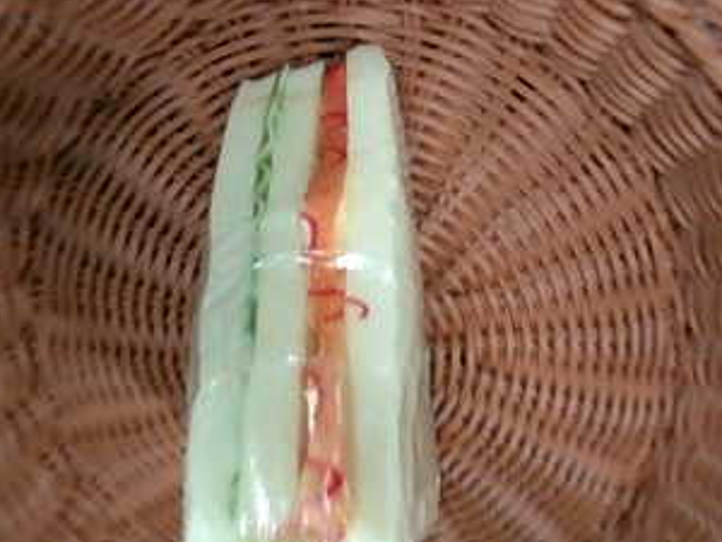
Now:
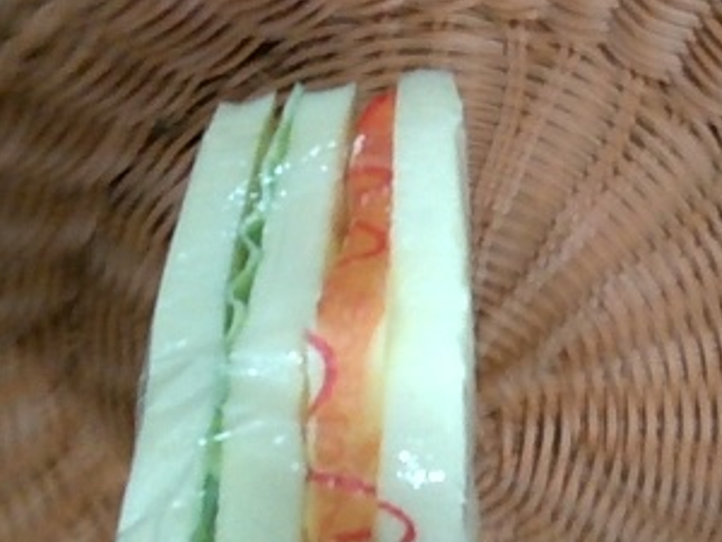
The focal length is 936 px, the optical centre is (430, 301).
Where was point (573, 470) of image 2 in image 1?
[480, 380]
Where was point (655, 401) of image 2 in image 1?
[545, 317]
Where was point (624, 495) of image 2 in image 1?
[524, 400]
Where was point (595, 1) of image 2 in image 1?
out of view
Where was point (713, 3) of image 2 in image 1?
out of view
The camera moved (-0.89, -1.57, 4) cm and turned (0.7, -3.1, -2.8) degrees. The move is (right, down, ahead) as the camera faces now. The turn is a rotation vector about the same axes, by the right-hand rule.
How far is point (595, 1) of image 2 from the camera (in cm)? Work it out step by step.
Same point in image 1: out of view, so can't triangulate
Depth ≈ 22.7 cm
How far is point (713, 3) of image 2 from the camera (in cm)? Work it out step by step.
Same point in image 1: out of view, so can't triangulate
Depth ≈ 21.0 cm
